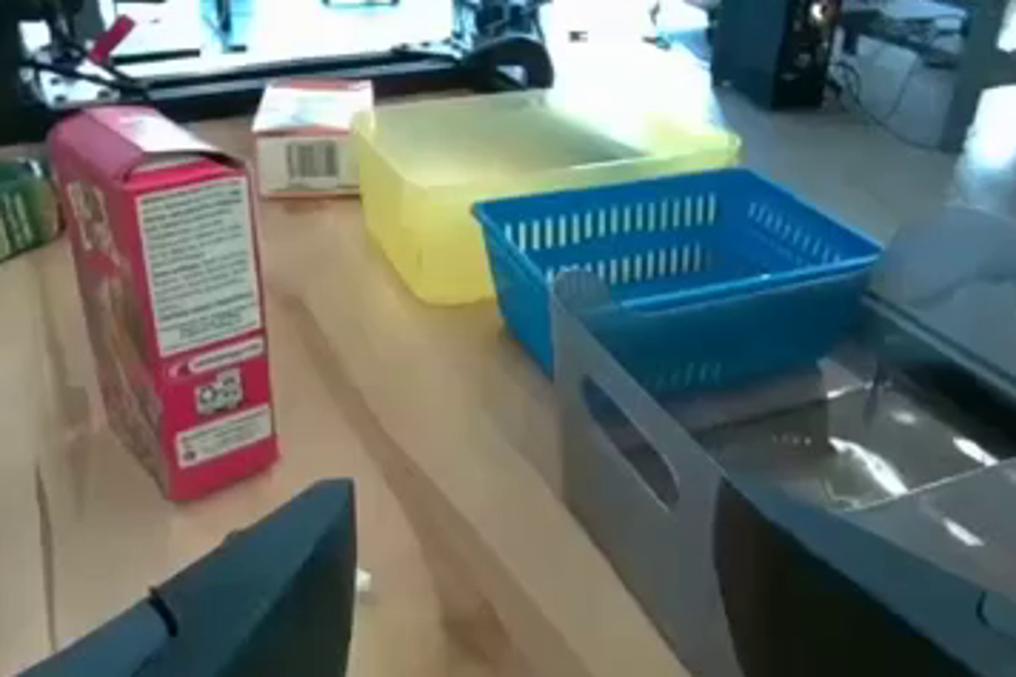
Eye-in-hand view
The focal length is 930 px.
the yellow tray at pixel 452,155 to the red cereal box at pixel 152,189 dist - 0.279 m
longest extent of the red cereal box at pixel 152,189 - 0.134 m
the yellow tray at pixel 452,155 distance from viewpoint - 0.535 m
